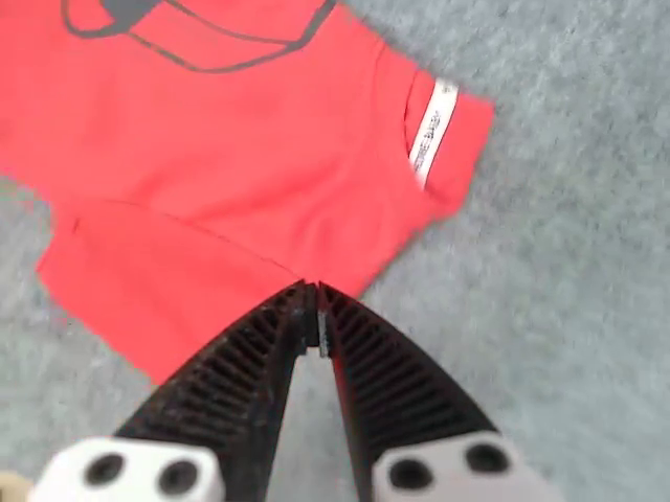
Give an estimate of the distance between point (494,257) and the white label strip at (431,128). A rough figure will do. 0.08 m.
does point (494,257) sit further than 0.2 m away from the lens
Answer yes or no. Yes.
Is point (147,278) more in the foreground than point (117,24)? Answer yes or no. No.
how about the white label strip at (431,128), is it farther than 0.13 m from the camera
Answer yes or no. Yes.
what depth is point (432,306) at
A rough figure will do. 0.26 m.
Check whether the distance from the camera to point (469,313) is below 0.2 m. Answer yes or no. No.
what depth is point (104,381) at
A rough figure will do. 0.25 m.
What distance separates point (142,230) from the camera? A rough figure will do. 0.23 m.
